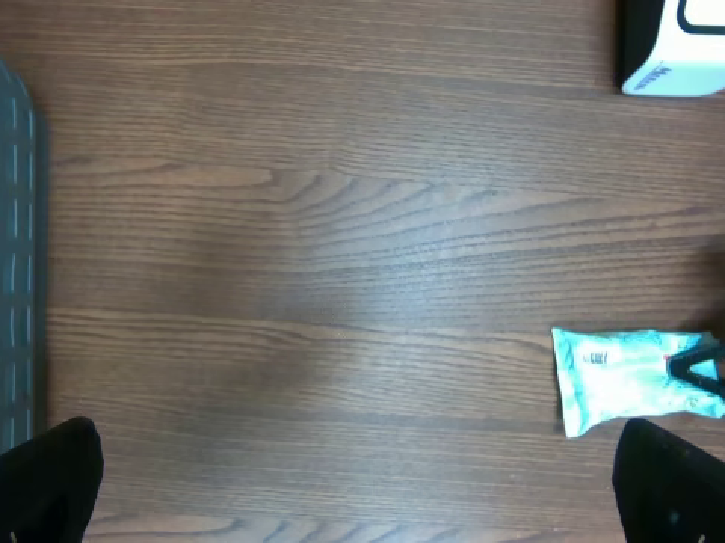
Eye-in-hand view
- Estimate the distance that separates point x=132, y=141 and point x=266, y=456. Measure in metres. Round it.
- As the crow flies, point x=132, y=141 to point x=266, y=456 is 0.28m.
- Estimate the distance between the camera and point x=544, y=426. Measure in metres. Round it.
- The camera sees point x=544, y=426 at a depth of 0.41m.
- How much distance lies between point x=574, y=278 and point x=41, y=157, point to point? Measure in metres. Round it.
- Going straight from point x=574, y=278 to point x=41, y=157 covers 0.44m.
- Based on this photo, what's the distance between point x=544, y=426 and point x=154, y=128? Measure in metres. Round it.
- The segment joining point x=544, y=426 and point x=154, y=128 has a length of 0.40m.
- Judge whether point x=132, y=141 lies more than 0.18m away from the camera. (Y/N)
- Y
- Guess how far point x=154, y=128 is from the lens. Measure in metres. Round it.
- The depth at point x=154, y=128 is 0.39m.
